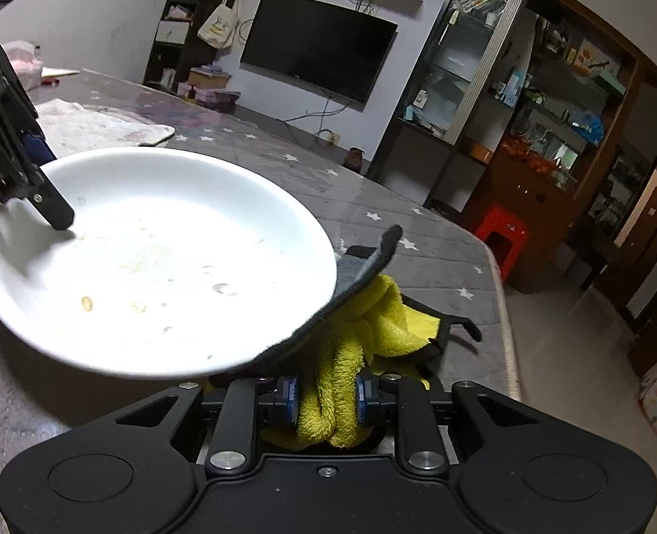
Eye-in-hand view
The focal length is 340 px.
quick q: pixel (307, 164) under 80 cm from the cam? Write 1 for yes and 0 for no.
1
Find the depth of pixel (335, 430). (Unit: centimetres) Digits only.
10.4
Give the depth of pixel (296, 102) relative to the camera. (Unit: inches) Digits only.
89.2
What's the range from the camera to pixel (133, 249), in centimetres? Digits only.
20.1
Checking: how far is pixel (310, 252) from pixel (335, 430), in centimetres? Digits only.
13.3
